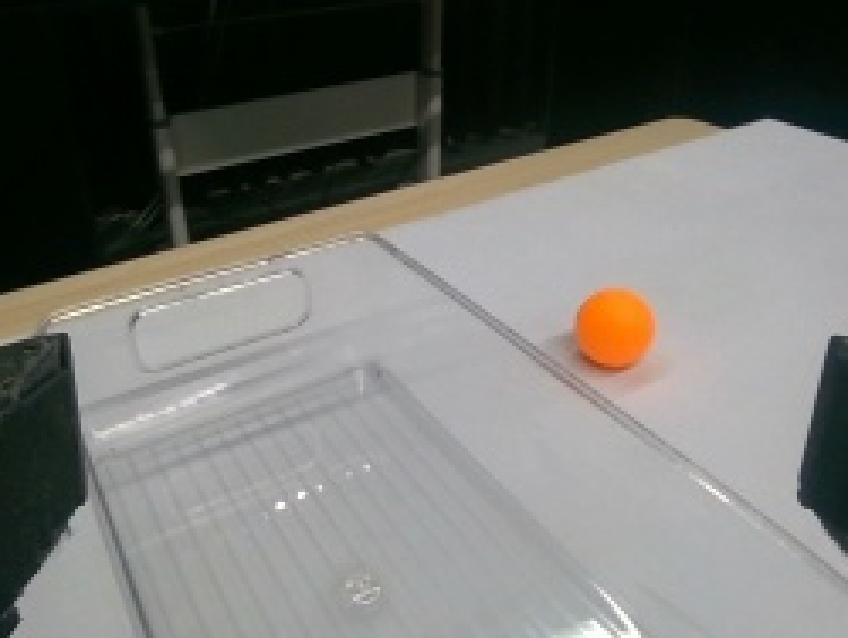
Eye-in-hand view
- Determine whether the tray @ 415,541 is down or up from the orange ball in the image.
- down
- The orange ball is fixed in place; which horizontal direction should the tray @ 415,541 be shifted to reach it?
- right
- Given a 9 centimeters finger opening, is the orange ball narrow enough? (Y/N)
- Y
